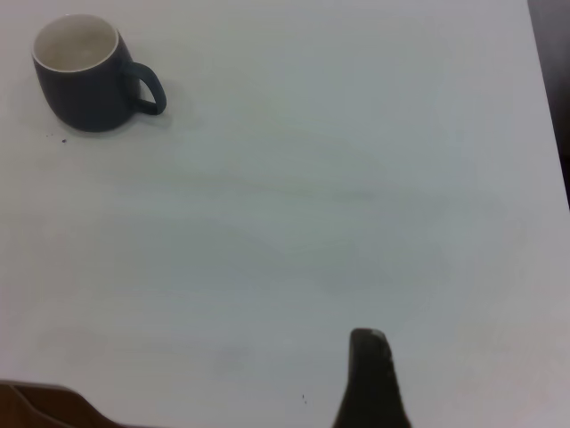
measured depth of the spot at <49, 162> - 55.8 cm
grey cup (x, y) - <87, 74>
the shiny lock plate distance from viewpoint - No shiny lock plate in view
